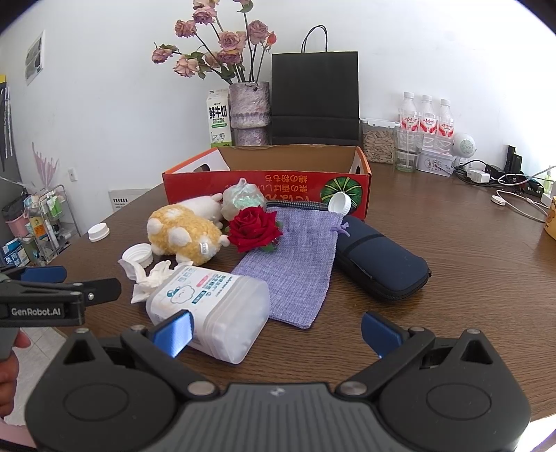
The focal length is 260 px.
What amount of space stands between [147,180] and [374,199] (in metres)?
1.026

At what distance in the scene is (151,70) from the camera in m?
0.767

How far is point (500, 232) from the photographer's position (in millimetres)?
328

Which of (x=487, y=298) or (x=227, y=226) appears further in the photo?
(x=227, y=226)

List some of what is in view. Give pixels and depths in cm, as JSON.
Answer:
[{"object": "milk carton", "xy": [219, 118], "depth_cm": 73.6}, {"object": "vase", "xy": [250, 112], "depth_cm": 68.0}]

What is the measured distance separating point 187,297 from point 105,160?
1320 mm

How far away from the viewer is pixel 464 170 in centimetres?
62.2

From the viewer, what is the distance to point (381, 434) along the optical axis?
0.039 meters

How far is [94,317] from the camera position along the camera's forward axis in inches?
8.50

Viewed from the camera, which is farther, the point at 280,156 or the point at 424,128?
the point at 424,128

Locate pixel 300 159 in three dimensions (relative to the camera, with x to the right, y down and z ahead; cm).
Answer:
(4.8, -20.1, 54.4)

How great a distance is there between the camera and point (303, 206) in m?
0.289

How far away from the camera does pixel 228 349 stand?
0.159 metres

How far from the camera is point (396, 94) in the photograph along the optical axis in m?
0.625

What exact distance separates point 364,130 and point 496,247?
1.585 feet

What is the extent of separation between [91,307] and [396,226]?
40.9cm

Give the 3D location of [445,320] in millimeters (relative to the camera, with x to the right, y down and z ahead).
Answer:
(154, 64, 196)

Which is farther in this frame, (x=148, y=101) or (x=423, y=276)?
(x=148, y=101)
